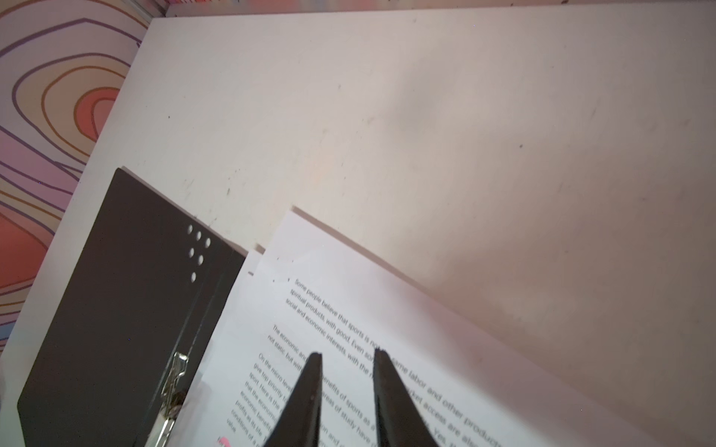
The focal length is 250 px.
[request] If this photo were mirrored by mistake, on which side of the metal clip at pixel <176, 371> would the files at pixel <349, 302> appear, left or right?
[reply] left
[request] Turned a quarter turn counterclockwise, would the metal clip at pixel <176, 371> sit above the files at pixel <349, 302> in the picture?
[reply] no
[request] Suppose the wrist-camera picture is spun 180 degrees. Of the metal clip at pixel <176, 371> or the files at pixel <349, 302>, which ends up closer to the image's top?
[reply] the metal clip
